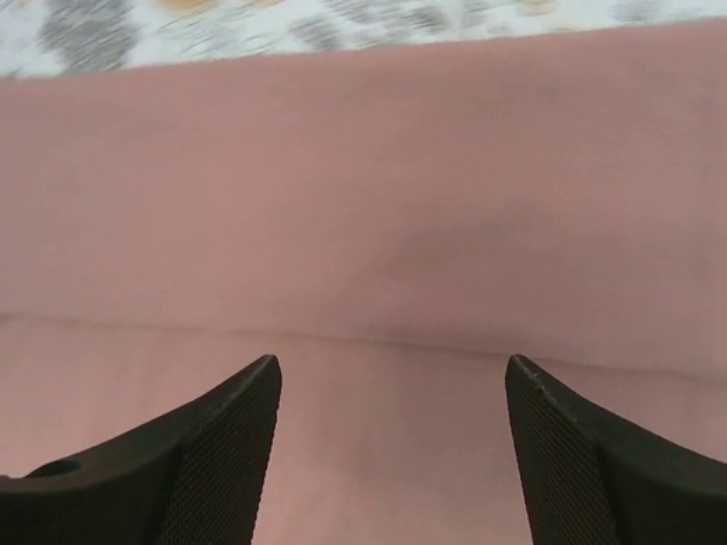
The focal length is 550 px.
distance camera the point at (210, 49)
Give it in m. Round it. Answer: 0.26 m
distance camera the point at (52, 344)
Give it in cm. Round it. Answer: 30 cm
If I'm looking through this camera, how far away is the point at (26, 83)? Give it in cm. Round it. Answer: 30 cm
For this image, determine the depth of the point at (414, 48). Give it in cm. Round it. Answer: 23 cm
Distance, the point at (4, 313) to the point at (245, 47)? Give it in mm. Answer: 198 mm
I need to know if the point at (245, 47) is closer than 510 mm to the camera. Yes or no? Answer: Yes
